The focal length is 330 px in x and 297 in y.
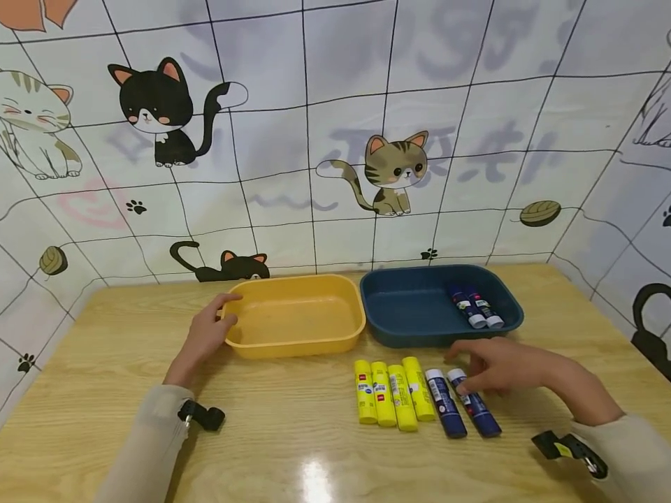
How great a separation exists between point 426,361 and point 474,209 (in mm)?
322

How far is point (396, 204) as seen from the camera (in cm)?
63.6

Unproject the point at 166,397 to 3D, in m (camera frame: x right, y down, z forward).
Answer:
(-0.226, 0.219, 0.418)

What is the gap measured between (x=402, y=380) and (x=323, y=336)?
153 millimetres

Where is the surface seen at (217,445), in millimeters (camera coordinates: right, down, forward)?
(-164, 300, 443)

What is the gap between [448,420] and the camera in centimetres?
46.7

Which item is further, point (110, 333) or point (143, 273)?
point (143, 273)

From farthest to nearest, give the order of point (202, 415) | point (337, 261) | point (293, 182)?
point (337, 261), point (293, 182), point (202, 415)

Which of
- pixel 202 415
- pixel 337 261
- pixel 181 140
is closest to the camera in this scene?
pixel 202 415

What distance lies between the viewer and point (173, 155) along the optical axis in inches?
20.05

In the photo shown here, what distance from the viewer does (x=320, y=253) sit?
69.6cm

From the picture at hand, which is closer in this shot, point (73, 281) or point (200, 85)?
point (200, 85)

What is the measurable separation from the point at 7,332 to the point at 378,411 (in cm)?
58.4

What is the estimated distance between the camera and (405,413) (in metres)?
0.470

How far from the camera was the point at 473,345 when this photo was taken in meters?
0.499

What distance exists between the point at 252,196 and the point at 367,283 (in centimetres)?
28.2

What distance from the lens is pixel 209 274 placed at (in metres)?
0.697

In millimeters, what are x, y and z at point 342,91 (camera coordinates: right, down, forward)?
(9, -256, 484)

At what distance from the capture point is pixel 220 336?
0.501 metres

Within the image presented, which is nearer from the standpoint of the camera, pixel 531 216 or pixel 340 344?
pixel 340 344

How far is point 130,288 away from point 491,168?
0.763 m

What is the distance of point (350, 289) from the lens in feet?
2.103

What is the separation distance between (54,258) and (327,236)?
0.520 m
